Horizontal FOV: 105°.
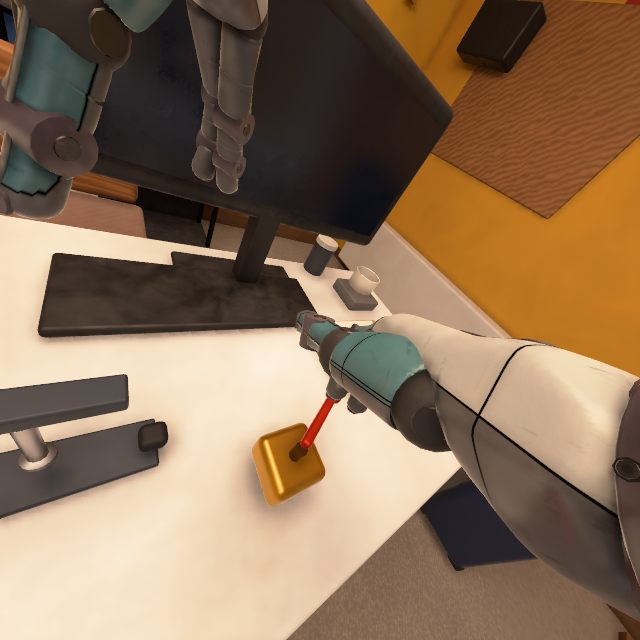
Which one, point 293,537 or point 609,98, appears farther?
point 609,98

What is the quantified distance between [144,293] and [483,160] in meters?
2.251

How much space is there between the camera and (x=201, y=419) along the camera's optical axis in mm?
361

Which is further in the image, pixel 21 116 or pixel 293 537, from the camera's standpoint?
pixel 293 537

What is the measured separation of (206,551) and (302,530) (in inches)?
4.65

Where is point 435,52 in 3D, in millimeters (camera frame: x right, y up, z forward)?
(947, 2193, 2010)

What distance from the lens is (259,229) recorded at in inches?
19.99

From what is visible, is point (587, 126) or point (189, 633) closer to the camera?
point (189, 633)

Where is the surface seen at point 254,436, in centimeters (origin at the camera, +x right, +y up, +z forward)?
(-10.1, -18.0, 37.9)

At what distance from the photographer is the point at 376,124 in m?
0.446

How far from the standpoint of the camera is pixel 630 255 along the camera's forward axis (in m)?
1.265

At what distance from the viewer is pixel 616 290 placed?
4.272 ft

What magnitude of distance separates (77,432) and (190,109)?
42.7 cm

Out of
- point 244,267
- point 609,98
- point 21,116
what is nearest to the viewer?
point 21,116

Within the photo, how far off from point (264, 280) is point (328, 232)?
0.204 m

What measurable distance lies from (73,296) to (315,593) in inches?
20.68

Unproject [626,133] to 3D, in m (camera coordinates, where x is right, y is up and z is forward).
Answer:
(1.570, 0.956, 1.256)

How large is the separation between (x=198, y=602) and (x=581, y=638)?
2.027m

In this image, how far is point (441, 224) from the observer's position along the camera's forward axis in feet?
6.547

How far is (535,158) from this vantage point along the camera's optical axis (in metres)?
1.529

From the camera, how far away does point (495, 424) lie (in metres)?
0.063

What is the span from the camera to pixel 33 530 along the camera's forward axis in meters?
0.228

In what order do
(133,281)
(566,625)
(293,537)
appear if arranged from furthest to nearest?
1. (566,625)
2. (133,281)
3. (293,537)
